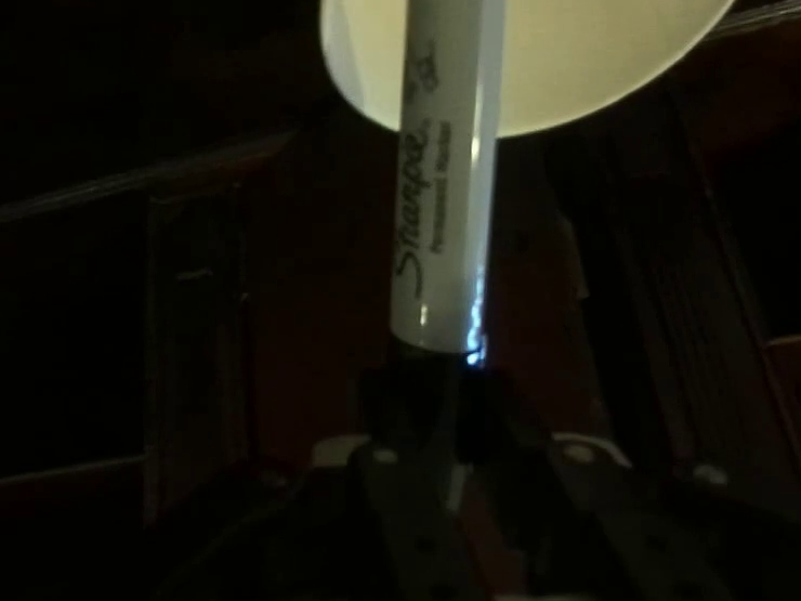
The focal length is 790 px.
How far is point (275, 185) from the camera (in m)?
0.372
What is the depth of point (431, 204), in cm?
14.8
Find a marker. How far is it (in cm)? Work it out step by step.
Location: (451, 146)
Opposite edges: (400, 137), (496, 143)
Apparent span = √((496 - 400)² + (143 - 137)²) = 96 px
True span ≈ 1.7 cm
Depth = focal length · true span / apparent span = 790 · 1.7 / 96 = 14.0 cm
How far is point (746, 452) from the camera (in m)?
0.283
